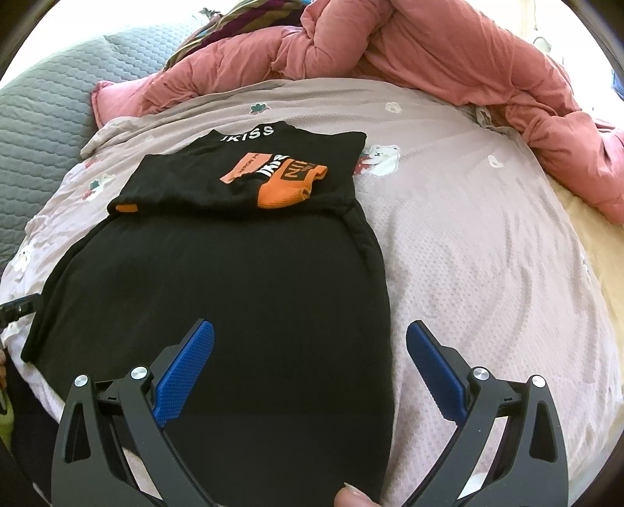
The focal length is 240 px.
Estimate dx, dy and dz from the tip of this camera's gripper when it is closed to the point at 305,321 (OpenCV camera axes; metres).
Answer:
(-0.004, 0.007, 0.027)

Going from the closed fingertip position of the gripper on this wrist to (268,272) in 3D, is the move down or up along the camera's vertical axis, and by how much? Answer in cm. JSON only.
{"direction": "up", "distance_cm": 2.4}

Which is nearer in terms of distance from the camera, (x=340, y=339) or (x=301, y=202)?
(x=340, y=339)

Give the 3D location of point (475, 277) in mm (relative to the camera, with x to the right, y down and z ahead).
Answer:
(138, 17, 165)

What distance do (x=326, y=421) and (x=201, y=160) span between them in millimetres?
364

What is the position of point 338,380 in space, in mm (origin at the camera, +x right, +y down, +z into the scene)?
(17, 73, 128)

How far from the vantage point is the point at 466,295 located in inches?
6.15

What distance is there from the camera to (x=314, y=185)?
0.254 m

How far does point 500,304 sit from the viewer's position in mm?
144

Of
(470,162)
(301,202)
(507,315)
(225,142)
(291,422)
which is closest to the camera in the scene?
(291,422)

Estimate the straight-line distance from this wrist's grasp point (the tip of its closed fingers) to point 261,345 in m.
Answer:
0.043

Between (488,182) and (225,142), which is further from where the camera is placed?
(225,142)

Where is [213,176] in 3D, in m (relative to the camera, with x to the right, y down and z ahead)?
(-0.127, -0.105, 0.285)

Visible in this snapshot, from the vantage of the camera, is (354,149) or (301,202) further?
(354,149)

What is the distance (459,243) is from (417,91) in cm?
46.0

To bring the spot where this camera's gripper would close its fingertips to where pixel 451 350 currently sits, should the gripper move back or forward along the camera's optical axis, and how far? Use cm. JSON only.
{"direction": "back", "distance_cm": 4.9}

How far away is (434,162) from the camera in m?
0.282

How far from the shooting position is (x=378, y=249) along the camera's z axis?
0.190 m

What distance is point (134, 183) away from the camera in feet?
0.957

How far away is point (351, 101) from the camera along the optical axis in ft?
1.401

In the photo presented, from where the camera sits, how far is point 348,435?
0.103 m

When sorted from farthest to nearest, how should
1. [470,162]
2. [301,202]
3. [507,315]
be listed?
1. [470,162]
2. [301,202]
3. [507,315]

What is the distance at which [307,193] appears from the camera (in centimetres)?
23.5

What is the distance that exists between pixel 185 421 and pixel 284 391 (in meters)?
0.071

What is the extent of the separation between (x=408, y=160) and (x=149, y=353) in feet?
1.184

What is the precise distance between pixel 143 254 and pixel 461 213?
1.110ft

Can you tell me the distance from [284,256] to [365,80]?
0.504m
